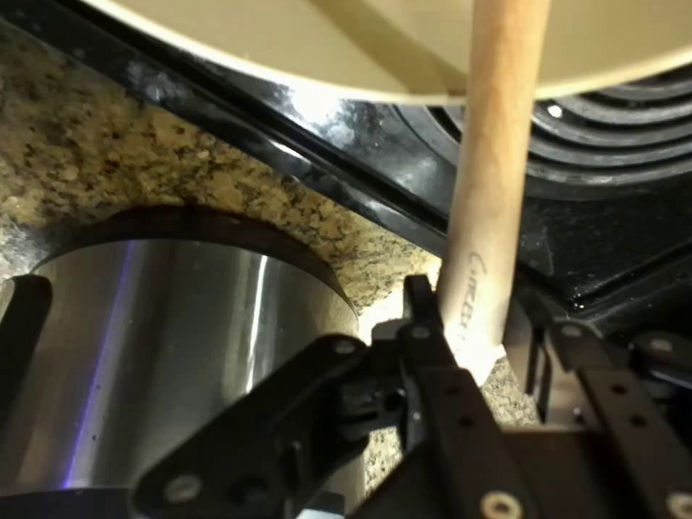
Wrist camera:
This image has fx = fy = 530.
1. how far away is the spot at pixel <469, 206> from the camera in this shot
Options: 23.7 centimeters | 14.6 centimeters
14.6 centimeters
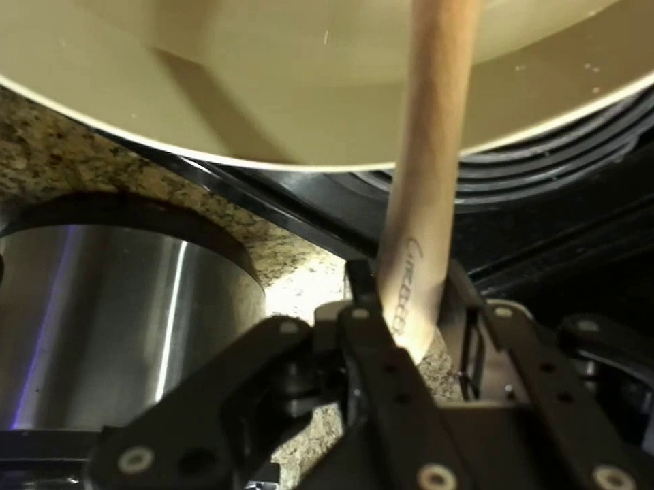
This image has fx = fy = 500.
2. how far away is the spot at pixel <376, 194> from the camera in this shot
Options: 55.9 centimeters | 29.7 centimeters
29.7 centimeters
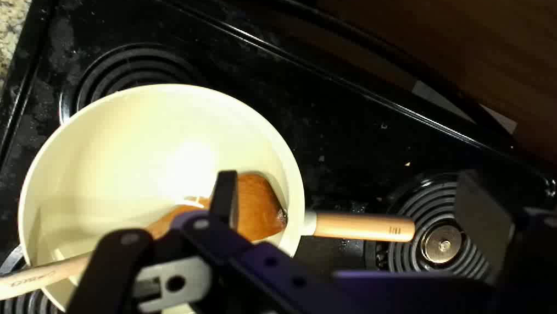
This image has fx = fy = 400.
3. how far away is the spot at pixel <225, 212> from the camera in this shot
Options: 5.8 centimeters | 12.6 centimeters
12.6 centimeters
